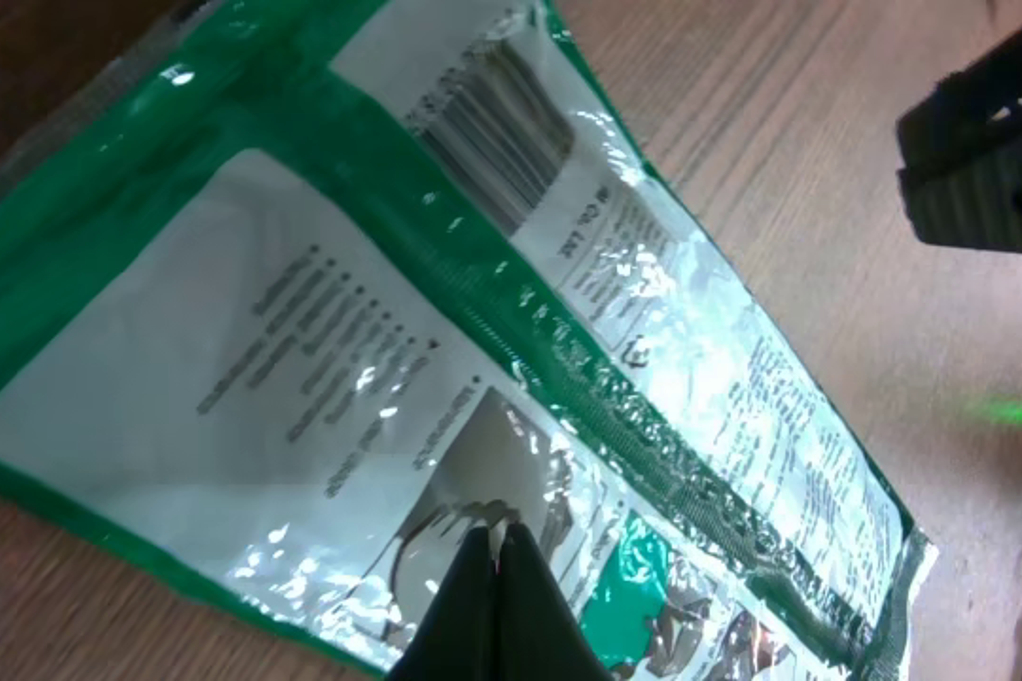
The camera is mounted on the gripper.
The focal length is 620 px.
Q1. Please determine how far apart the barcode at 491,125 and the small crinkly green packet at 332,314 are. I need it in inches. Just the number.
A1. 2.0

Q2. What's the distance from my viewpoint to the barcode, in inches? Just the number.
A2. 4.8

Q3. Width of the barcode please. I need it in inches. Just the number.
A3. 1.2

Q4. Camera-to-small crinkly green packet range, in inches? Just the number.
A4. 4.2

